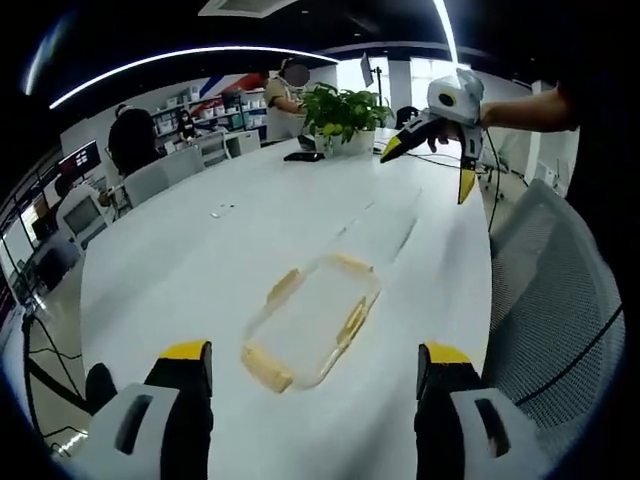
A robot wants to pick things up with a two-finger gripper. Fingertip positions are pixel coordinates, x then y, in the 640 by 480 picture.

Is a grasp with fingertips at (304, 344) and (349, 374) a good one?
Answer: No

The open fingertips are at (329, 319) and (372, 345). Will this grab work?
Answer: Yes

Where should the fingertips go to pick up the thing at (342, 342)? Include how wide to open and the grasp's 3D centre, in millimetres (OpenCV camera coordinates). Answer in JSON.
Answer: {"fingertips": [[343, 319], [367, 330]], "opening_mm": 31, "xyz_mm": [42, 86, 222]}

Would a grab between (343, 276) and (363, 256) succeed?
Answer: Yes

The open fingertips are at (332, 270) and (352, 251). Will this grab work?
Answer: No

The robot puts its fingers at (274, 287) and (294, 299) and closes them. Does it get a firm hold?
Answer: Yes

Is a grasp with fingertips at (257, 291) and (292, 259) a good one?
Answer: No

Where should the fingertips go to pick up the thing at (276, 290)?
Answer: [[266, 312], [302, 274]]

